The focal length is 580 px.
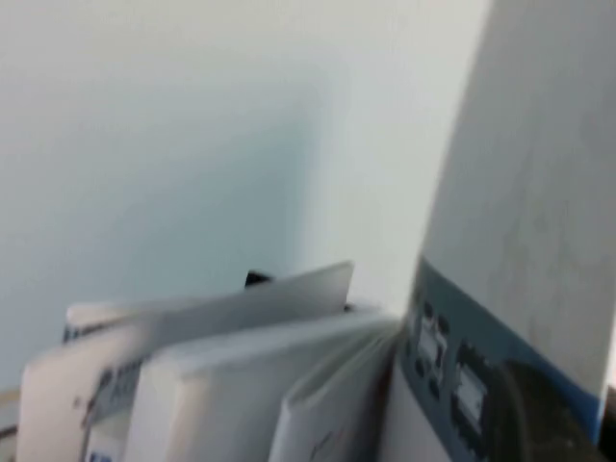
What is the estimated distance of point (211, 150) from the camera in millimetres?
439

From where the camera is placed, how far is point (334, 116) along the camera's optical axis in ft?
1.364

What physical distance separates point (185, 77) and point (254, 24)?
6.4 centimetres

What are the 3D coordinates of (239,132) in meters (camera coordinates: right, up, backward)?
(-0.045, 0.079, -0.432)

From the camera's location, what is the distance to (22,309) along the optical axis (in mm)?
503

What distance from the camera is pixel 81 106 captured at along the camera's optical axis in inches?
17.59

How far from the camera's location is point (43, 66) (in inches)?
17.40

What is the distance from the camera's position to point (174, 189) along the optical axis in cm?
45.0

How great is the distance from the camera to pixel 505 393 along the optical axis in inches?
4.00

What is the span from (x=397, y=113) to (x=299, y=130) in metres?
0.070

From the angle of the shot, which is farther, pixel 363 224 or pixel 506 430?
pixel 363 224

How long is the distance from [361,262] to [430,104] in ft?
0.395

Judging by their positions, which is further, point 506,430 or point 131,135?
point 131,135

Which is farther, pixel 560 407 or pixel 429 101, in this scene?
pixel 429 101

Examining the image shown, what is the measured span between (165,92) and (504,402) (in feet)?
1.266

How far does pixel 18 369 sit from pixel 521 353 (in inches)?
19.59

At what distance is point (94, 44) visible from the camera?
1.420 ft

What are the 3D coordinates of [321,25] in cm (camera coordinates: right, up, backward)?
(1.5, 15.0, -40.9)

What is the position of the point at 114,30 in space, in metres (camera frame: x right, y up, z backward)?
(-0.136, 0.153, -0.429)

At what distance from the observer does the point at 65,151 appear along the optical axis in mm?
458
